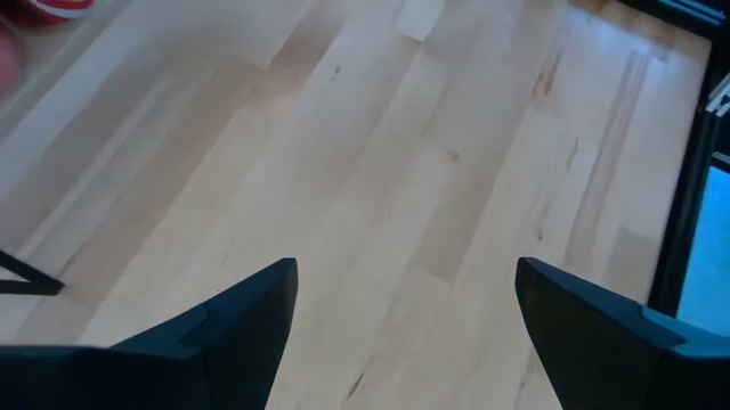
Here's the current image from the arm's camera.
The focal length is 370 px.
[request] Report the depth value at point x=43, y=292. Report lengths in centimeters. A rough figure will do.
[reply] approximately 33 centimeters
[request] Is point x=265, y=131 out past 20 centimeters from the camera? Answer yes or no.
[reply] yes
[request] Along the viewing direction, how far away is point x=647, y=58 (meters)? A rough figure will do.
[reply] approximately 0.46 meters
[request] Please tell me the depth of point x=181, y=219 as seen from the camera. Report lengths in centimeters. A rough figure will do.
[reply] approximately 36 centimeters
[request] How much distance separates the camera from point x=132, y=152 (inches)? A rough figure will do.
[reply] approximately 15 inches
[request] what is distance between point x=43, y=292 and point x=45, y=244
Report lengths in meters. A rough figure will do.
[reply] approximately 0.04 meters
